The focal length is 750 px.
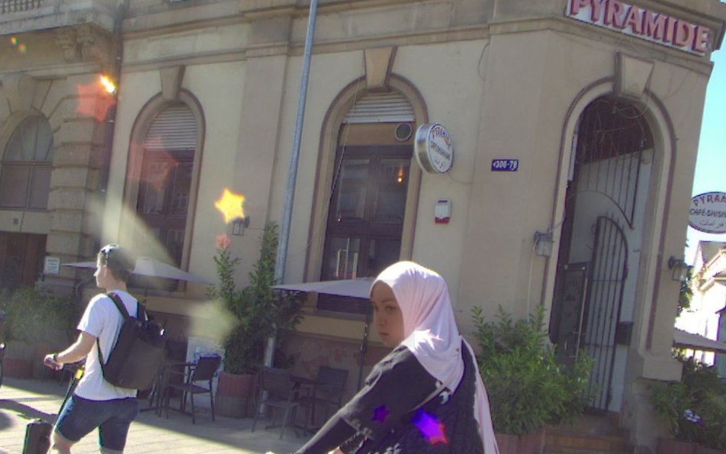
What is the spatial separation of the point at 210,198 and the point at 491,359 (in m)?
10.7

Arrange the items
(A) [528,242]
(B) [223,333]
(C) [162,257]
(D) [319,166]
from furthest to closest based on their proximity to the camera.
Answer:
(C) [162,257] → (D) [319,166] → (B) [223,333] → (A) [528,242]

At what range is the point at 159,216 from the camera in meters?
14.7

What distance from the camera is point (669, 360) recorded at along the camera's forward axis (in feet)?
35.0

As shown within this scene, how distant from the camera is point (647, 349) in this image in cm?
1066

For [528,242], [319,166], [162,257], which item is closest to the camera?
[528,242]

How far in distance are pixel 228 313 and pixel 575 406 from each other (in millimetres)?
5312

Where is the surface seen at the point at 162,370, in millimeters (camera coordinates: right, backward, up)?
(-1259, -4577, -861)

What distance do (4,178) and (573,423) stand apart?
12.5 meters

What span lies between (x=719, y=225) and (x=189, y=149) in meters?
8.67

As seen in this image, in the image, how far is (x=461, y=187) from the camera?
10.6m

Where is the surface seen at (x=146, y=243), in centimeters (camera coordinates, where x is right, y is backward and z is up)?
(-422, -1443, -31)

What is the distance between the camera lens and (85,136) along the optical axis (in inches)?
551

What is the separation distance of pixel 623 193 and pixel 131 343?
29.1 ft

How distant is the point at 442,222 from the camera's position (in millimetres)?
10675

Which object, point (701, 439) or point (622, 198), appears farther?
point (622, 198)

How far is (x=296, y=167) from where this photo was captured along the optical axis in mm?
11434

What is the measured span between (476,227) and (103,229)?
7.19 meters

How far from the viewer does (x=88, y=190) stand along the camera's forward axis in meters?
13.9

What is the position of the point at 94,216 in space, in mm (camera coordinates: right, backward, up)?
(-5033, -13908, 205)

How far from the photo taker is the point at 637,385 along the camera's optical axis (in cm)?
1059

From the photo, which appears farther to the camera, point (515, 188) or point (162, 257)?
point (162, 257)

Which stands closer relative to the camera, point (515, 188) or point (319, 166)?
point (515, 188)
